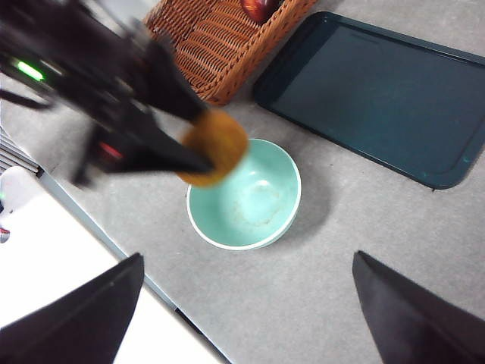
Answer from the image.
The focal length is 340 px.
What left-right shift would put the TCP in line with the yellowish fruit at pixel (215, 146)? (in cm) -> left 2.6 cm
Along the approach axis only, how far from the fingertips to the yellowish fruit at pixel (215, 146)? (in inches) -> 5.8 in
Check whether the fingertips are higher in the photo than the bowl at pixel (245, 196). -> no
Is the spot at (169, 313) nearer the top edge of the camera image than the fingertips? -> no
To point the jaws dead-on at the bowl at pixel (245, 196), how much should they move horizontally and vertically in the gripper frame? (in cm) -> left 0.4 cm, down 8.9 cm
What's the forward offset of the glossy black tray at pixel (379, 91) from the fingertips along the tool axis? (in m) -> 0.305 m
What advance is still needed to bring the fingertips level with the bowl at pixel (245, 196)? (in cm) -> 25.9 cm
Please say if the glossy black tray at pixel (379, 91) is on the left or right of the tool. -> right
